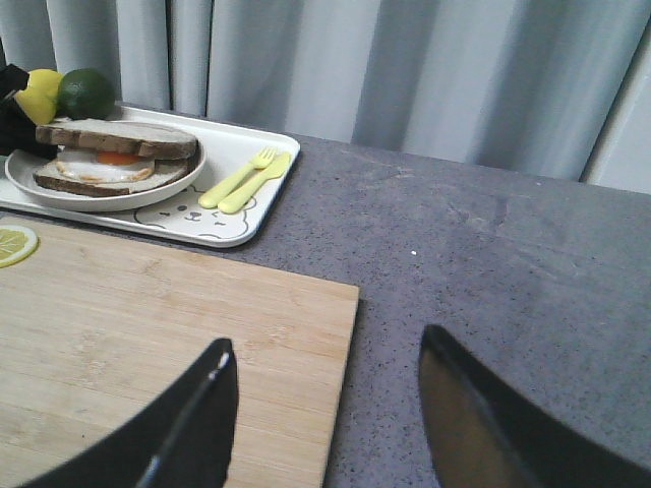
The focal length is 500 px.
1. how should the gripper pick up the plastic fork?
grip it gently around the middle of the handle and lift it slowly.
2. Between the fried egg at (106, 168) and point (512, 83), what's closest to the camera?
fried egg at (106, 168)
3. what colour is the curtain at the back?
light grey-blue
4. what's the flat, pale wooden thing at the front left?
it looks like a wooden cutting board.
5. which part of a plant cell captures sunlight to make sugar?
the chloroplast
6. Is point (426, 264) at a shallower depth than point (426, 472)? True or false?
false
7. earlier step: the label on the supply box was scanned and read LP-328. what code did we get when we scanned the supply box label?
the code on the supply box label was LP-328.
